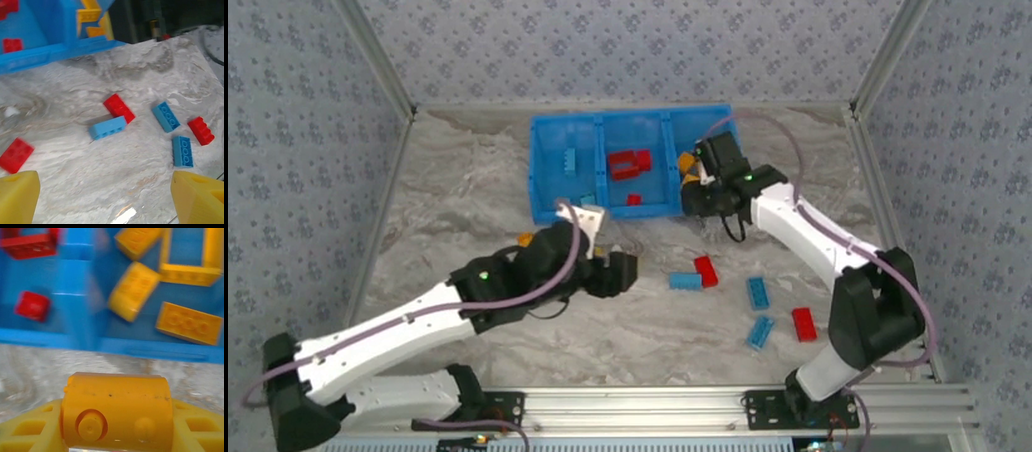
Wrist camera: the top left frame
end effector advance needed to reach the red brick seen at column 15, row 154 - 6 inches
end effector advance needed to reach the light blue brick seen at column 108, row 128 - 8 inches
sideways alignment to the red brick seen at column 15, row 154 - left: 5 inches
